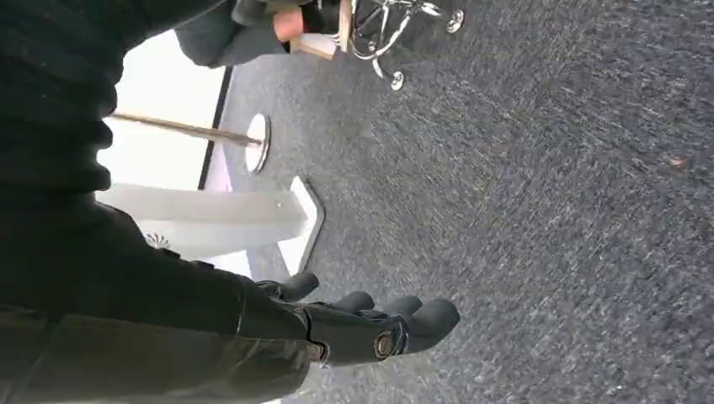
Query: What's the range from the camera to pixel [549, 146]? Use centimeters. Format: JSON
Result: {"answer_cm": 62.8}
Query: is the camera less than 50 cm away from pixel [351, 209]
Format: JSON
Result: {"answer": false}
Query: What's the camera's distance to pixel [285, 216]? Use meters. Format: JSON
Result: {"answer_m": 1.359}
